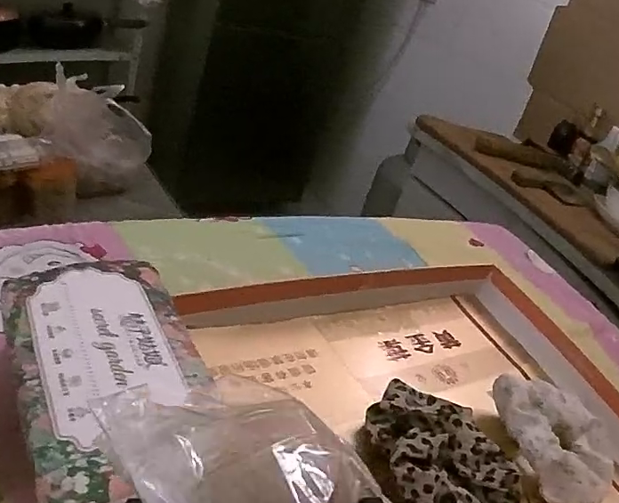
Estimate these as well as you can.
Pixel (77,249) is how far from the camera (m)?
0.36

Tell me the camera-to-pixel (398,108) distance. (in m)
2.06

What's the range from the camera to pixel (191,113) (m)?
1.85

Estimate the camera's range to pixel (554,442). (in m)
0.29

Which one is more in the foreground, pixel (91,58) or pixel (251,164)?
pixel (91,58)

